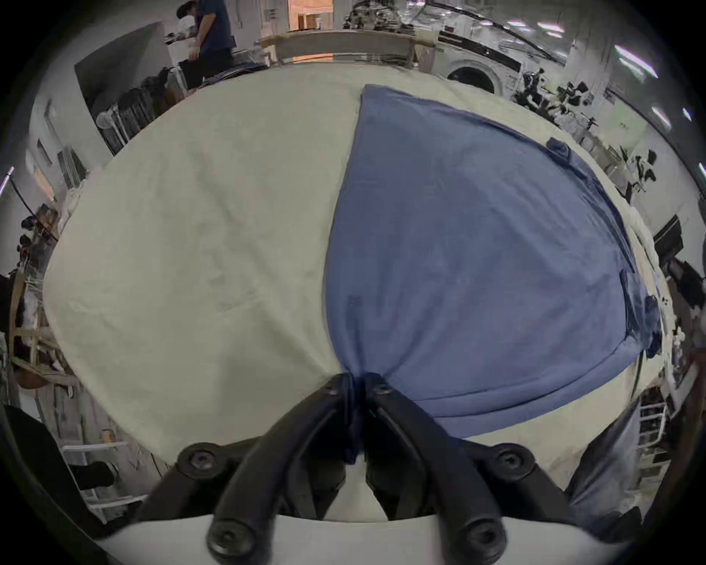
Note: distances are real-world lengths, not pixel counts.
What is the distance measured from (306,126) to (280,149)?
5.6 centimetres

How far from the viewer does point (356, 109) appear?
0.773 ft

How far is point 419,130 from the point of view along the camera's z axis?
230mm

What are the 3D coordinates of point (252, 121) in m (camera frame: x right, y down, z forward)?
(-0.142, -0.228, 0.217)

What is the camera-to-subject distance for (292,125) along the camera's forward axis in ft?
0.685

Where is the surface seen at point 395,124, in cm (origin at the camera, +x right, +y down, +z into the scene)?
(5.8, -21.6, 23.0)

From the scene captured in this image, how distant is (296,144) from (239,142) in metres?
0.078

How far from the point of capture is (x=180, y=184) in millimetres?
167

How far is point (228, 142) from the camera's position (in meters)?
0.197

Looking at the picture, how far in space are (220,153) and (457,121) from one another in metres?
0.351

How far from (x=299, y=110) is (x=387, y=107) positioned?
132 mm

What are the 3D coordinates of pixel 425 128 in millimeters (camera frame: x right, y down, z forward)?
(101, -216, 231)

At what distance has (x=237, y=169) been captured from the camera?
0.179m

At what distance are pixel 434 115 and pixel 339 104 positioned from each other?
0.148 m

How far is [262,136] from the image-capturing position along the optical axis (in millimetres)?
200

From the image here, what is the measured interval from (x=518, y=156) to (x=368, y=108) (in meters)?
0.258

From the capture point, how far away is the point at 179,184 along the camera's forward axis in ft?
0.549

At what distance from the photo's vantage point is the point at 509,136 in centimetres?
25.3
